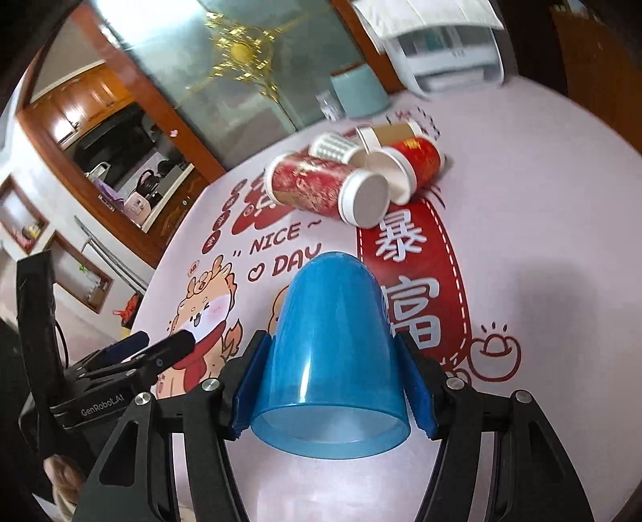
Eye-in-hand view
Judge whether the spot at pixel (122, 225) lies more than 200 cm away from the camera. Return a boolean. False
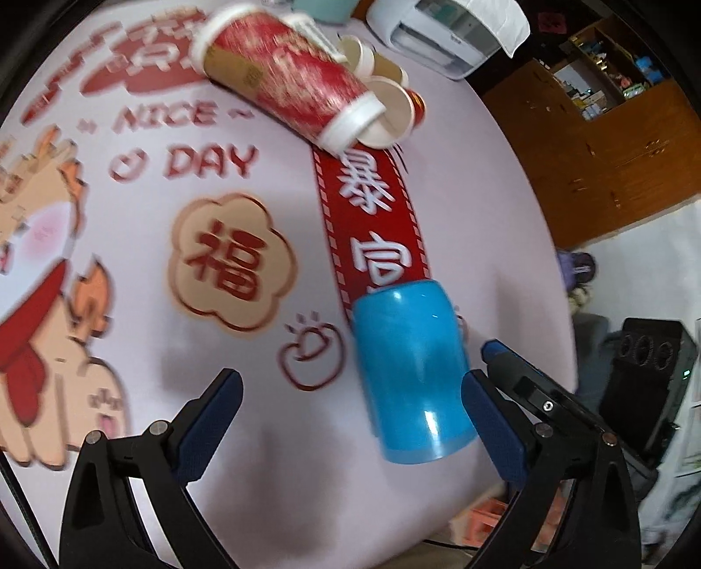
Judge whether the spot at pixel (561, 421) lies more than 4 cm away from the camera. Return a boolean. True
